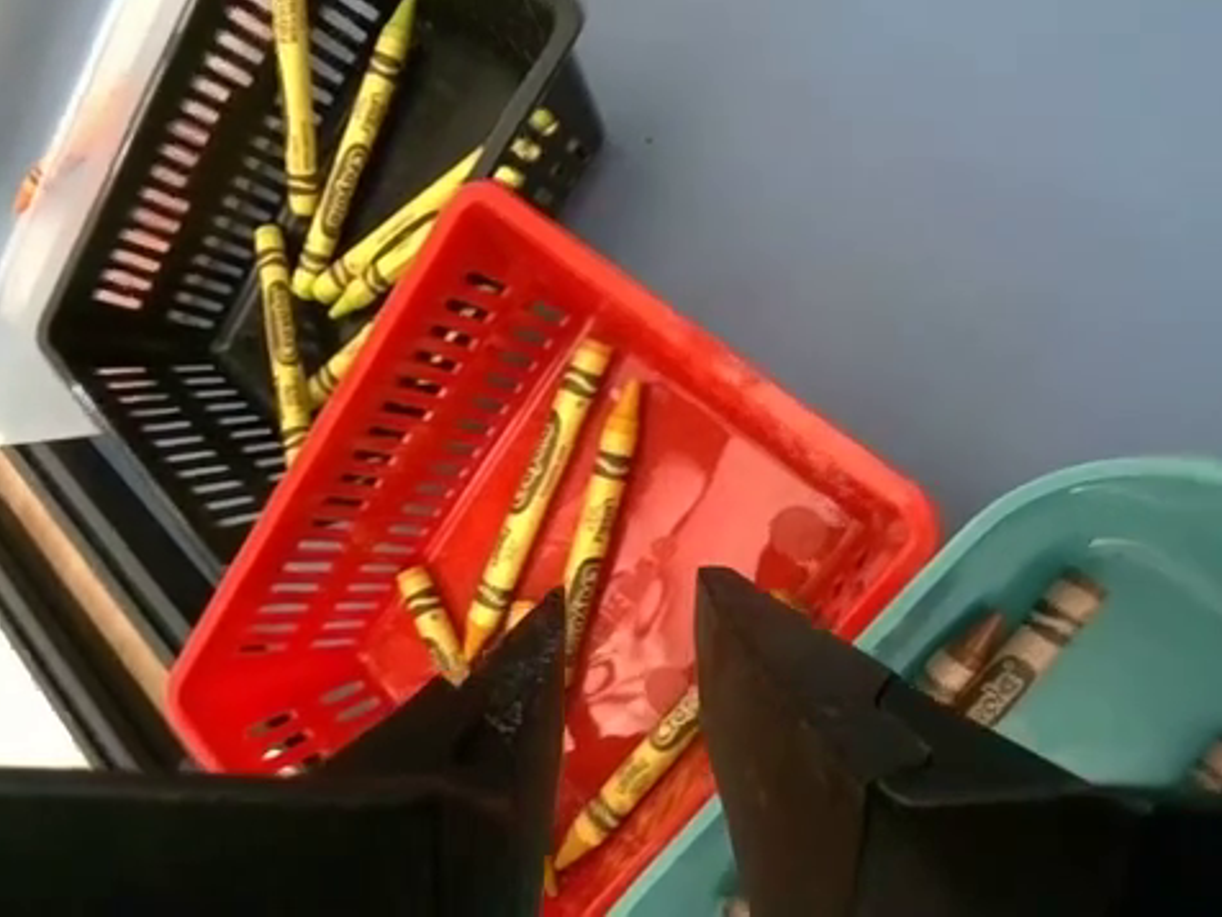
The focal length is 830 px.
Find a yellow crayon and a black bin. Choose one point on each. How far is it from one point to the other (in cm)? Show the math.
Yellow crayon: pixel (578, 386), depth ≈ 20.7 cm
Black bin: pixel (155, 342), depth ≈ 26.3 cm
Difference across the image ≈ 13.2 cm
Depth difference = 26.3 − 20.7 = 5.6 cm
Distance = √(difference across the image² + depth difference²) = √(13.2² + 5.6²) = 14.3 cm
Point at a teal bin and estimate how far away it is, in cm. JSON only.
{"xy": [1205, 656], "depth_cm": 14.9}
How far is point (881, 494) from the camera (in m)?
0.128
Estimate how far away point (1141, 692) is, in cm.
15.4
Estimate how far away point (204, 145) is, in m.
0.235
